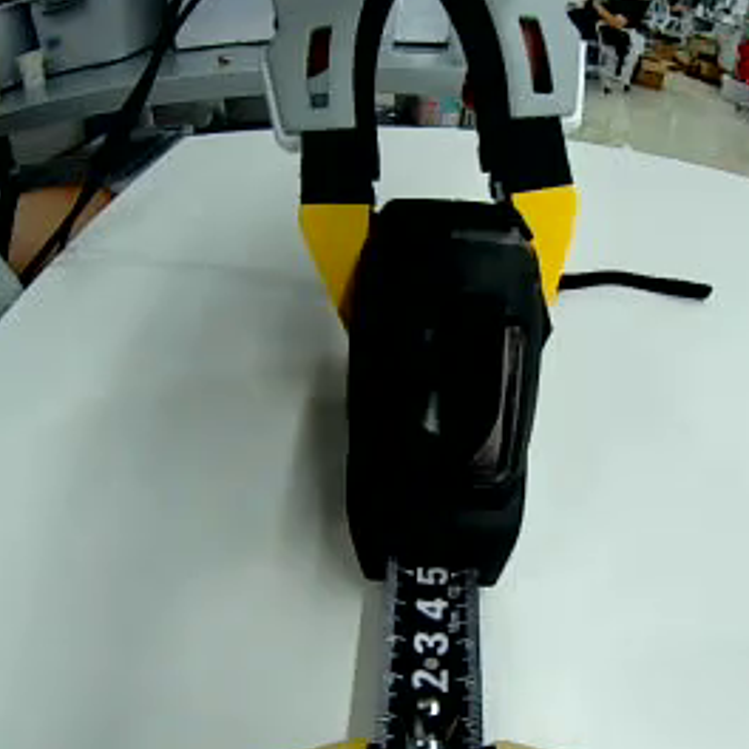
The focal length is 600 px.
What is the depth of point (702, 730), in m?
0.138
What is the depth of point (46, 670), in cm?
13.5
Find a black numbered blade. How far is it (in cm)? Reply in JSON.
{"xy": [432, 733], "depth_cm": 11.9}
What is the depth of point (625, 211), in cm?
34.9
